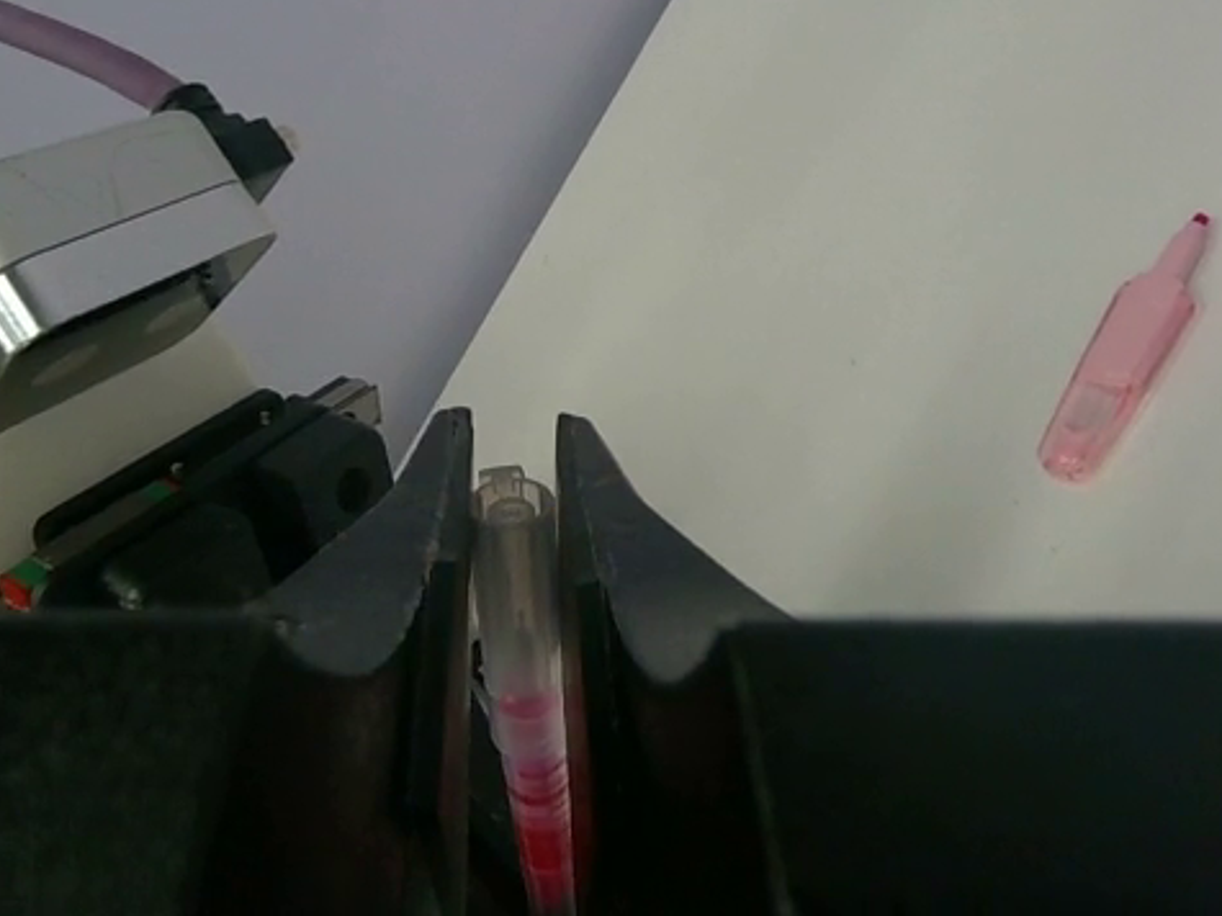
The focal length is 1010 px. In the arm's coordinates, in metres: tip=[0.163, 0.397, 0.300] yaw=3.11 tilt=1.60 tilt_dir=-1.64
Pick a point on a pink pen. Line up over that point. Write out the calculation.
Pink pen: at (1151, 307)
Going straight down, the gripper lands at: (1191, 839)
Offset right in the image ≈ 0.064 m, ignoring height (the point only appears left of the landing spot because of the viewpoint)
Offset up in the image ≈ 0.170 m
Image right, in the arm's axes = (cos(yaw), sin(yaw)) = (cos(3.11), sin(3.11)) = (-1.000, 0.032)
Image up, in the arm's axes = (-sin(yaw), cos(yaw)) = (-0.032, -1.000)
Move = offset right × image right + offset up × image up = 0.064 × (-1.000, 0.032) + 0.170 × (-0.032, -1.000) = (-0.069, -0.168) m
Goal = tip + move = (0.163, 0.397) + (-0.069, -0.168) = (0.094, 0.229) m
Length of the move = √((-0.069)² + (-0.168)²) = 0.182 m
Already lined up (within 0.02 m)? 0.182 ≥ 0.02, so no
